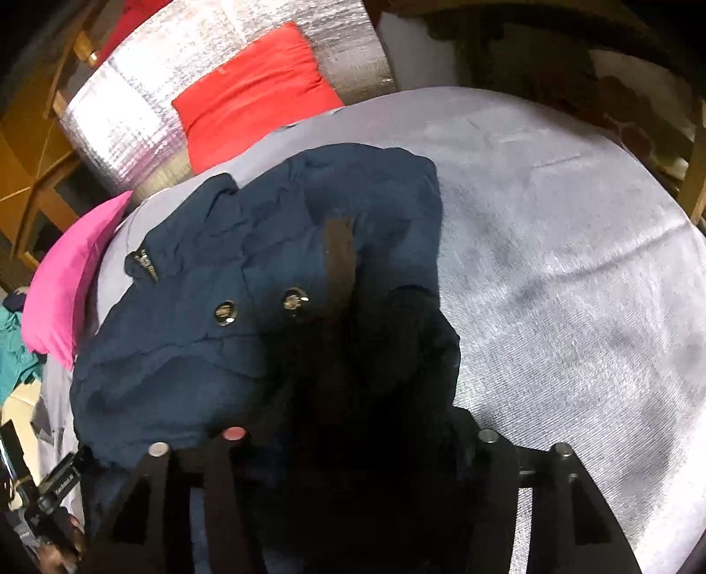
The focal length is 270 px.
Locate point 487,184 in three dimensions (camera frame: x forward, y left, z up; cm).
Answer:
(17.5, -9.9, 9.6)

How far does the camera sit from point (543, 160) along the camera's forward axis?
0.566 ft

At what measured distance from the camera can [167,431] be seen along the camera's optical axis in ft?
0.334

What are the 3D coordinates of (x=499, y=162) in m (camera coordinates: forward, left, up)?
(0.187, -0.122, 0.128)

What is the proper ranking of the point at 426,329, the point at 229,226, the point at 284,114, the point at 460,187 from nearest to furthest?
1. the point at 426,329
2. the point at 460,187
3. the point at 229,226
4. the point at 284,114

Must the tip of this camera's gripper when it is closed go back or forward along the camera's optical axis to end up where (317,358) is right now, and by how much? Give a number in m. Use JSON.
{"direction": "back", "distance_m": 0.028}

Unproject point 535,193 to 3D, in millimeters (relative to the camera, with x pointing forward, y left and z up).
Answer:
(156, -132, 87)

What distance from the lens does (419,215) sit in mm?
118

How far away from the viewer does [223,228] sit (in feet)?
0.708

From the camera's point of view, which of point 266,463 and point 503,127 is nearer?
point 266,463

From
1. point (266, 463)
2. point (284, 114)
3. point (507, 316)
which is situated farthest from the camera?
point (284, 114)

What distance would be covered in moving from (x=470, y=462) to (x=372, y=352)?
5.1cm

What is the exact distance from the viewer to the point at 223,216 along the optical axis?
0.732 ft

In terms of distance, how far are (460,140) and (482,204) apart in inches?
4.53

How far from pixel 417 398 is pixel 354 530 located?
0.047 metres

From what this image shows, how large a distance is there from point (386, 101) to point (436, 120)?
0.585ft

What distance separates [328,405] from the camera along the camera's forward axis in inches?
3.63

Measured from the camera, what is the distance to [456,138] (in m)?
0.226

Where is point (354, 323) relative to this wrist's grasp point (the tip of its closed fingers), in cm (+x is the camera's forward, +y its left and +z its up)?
(-2.7, 0.2, 3.1)

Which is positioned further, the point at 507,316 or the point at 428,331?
the point at 507,316

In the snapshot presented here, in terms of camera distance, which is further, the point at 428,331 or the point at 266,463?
the point at 428,331

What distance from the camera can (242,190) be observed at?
0.223 m

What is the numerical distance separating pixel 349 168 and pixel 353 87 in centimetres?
67.7

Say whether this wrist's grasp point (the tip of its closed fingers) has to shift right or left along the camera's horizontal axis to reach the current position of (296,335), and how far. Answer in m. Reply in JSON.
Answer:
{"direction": "left", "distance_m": 0.027}

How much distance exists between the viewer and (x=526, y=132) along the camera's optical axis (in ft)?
0.663

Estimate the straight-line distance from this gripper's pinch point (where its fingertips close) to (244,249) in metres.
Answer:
0.129

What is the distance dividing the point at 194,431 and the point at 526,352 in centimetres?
16.0
